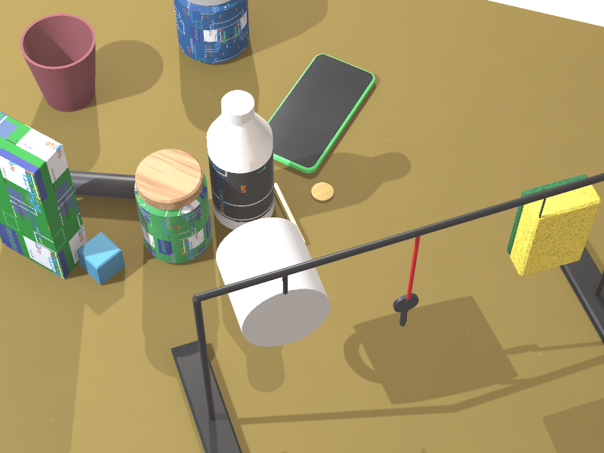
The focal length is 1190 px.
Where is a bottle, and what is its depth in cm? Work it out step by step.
Position in the image: (241, 162)
Edges: (209, 161), (273, 157)
Apparent span = √((273 - 209)² + (161 - 157)²) = 64 px
Actual span ≈ 6.0 cm
Distance from the camera = focal length · actual span / apparent span = 1190 · 6.0 / 64 = 111.6 cm
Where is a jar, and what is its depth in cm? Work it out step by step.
Position in the image: (173, 205)
Edges: (138, 210), (209, 200)
Apparent span = √((209 - 138)² + (210 - 200)²) = 72 px
Actual span ≈ 6.6 cm
Distance from the camera = focal length · actual span / apparent span = 1190 · 6.6 / 72 = 109.1 cm
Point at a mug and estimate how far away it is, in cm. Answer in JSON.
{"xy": [267, 299], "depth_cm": 92.9}
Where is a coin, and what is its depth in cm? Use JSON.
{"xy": [322, 192], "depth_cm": 121.4}
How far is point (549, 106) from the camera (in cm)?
128.3
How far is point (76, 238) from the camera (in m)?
1.138
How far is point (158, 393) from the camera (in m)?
1.087
